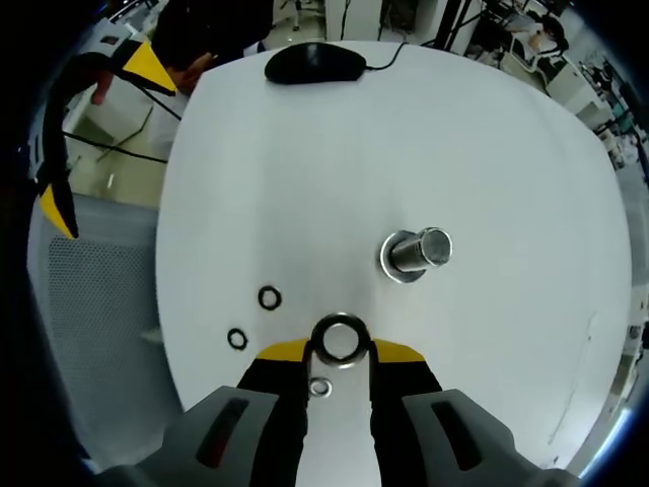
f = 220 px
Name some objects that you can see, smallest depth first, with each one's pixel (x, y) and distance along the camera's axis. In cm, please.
silver metal cylinder: [431, 247], 8.9 cm
small silver ring: [318, 387], 14.6 cm

